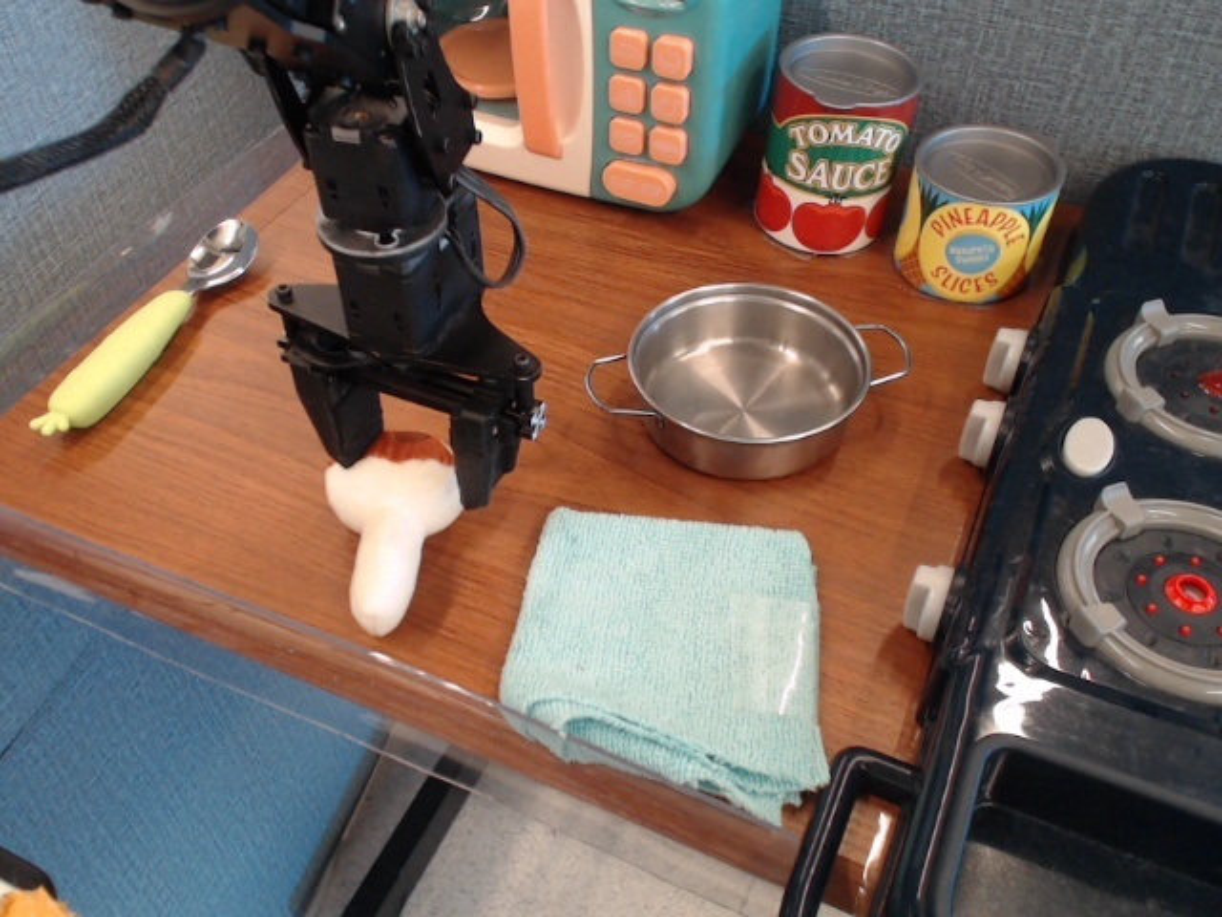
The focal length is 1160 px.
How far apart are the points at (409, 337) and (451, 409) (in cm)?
3.5
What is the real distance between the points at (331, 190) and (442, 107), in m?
0.040
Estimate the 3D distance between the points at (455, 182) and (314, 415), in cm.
10.3
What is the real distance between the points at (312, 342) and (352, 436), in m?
0.042
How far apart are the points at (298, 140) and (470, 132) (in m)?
0.052
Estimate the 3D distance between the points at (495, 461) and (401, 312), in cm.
6.0
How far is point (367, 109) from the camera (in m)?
0.328
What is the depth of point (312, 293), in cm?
39.8
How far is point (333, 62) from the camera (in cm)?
29.3
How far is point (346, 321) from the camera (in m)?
0.377
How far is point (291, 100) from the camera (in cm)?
32.8
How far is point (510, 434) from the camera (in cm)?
39.4
